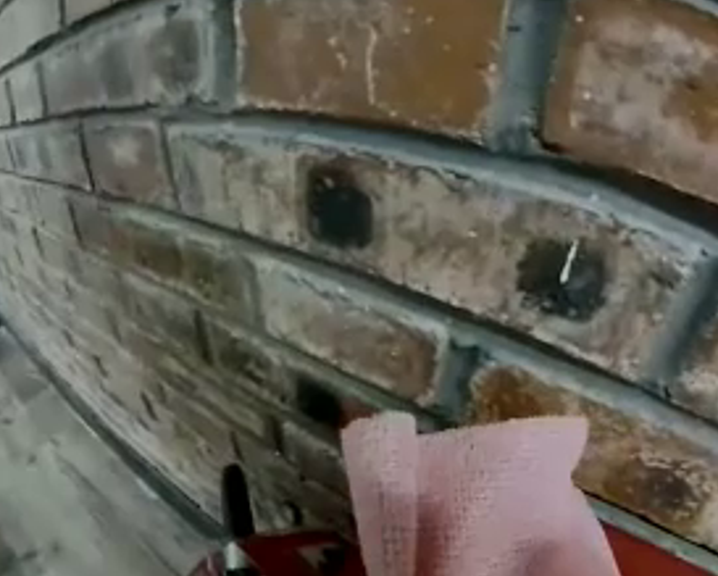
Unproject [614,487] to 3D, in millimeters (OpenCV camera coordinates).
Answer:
(103, 75, 125)

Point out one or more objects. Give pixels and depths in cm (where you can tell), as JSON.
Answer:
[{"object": "brick wall", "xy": [616, 140], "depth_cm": 9.8}, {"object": "pink cloth", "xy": [474, 511]}]

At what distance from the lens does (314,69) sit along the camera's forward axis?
0.478ft

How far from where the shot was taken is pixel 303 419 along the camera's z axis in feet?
0.795

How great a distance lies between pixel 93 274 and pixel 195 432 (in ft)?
0.621

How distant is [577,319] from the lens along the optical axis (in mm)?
119

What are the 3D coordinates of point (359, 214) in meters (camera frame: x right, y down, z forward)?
(0.000, -0.028, 0.157)

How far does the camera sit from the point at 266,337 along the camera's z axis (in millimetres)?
228

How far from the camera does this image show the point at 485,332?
0.464ft

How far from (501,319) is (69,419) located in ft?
3.529

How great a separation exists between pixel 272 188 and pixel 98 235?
0.756 ft

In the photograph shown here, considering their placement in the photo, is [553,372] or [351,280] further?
[351,280]

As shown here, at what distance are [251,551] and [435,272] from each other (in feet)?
0.580

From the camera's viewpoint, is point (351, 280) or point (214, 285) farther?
point (214, 285)

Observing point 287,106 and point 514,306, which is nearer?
point 514,306

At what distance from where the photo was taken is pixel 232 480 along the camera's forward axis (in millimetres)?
253

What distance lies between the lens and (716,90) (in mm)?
78

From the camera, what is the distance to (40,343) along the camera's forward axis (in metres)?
0.825
